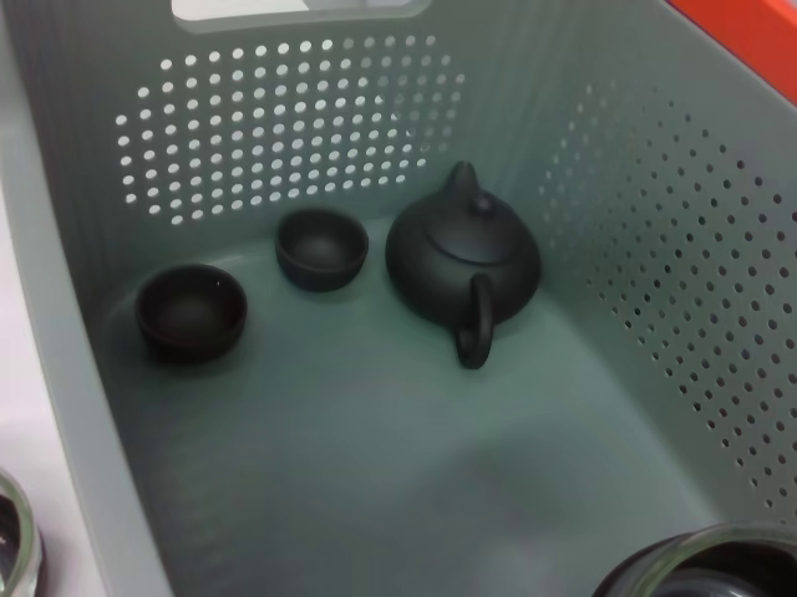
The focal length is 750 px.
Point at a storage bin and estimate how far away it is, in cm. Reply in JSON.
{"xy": [333, 459], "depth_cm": 35.1}
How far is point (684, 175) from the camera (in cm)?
33.6
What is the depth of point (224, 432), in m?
0.350
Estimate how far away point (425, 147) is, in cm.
41.5
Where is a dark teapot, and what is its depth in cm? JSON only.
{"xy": [463, 255], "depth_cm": 39.0}
